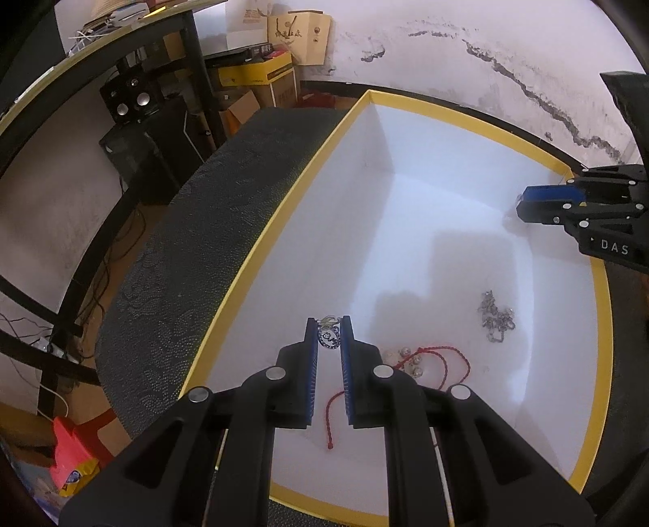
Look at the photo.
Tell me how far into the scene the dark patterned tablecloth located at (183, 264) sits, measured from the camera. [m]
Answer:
0.239
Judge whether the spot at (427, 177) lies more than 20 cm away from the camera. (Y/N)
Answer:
Y
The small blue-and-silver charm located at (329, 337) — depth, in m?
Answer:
0.118
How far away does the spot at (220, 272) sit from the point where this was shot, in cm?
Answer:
23.2
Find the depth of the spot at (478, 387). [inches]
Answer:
6.4
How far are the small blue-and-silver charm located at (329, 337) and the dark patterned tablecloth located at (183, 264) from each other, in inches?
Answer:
7.9
